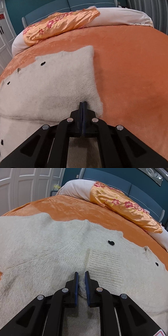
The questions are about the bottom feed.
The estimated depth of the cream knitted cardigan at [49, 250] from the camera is 4.8 inches.
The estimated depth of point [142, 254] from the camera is 8.3 inches.
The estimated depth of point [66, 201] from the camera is 17.0 inches.
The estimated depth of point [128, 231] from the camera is 13.5 inches.
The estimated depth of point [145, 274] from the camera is 6.0 inches.
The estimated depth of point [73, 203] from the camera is 17.3 inches.
